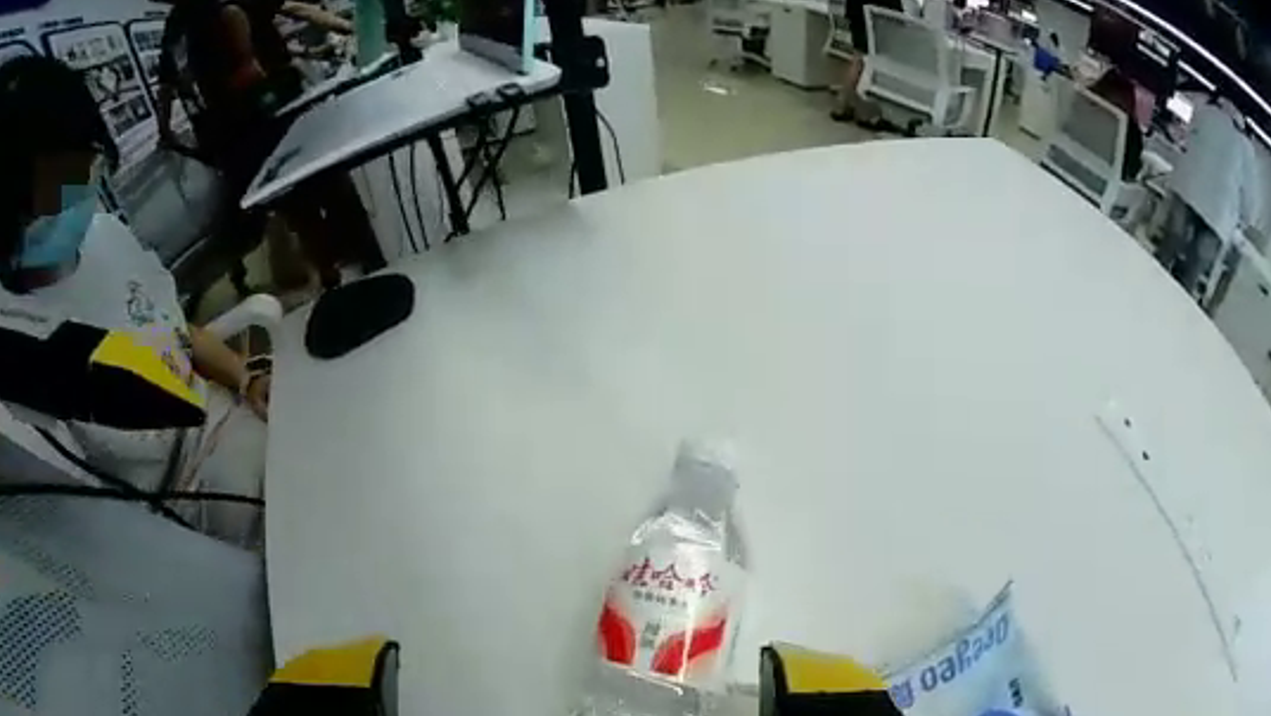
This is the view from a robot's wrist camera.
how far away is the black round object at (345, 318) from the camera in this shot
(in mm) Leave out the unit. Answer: 366
